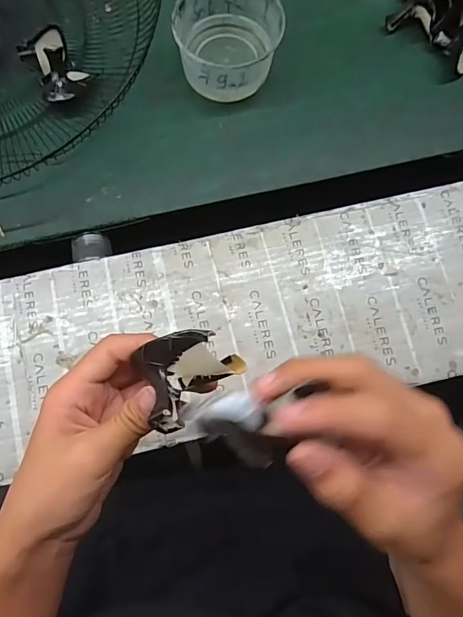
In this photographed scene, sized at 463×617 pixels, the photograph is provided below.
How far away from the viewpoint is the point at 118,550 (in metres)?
0.374

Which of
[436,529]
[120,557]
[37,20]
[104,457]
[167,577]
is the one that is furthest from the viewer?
[37,20]

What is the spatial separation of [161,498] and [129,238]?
11.09 inches

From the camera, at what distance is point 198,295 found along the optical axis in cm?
43.3

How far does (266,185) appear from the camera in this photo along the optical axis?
48.8 centimetres

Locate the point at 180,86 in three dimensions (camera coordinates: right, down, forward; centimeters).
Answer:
(-6.2, -26.3, 50.8)

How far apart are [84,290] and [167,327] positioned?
93 millimetres

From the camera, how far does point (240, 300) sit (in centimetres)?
43.4

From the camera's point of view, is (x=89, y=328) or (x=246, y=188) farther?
(x=246, y=188)

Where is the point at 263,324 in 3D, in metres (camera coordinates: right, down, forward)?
(0.031, 0.016, 0.430)

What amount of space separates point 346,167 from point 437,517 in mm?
401

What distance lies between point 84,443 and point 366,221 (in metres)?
0.360

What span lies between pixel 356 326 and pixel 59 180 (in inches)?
14.07

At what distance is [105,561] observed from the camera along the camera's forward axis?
0.368m

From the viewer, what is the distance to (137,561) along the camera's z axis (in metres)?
0.352

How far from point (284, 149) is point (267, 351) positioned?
24.0 cm

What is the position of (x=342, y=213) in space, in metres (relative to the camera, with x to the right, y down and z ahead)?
(0.118, -0.102, 0.465)

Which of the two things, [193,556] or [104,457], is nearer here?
[104,457]

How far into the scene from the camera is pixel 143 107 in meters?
0.501

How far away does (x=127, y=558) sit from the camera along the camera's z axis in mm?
359

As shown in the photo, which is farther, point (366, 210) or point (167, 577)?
point (366, 210)

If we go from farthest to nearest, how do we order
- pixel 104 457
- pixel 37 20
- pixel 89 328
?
pixel 37 20 → pixel 89 328 → pixel 104 457

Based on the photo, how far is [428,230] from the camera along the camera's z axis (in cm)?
46.3
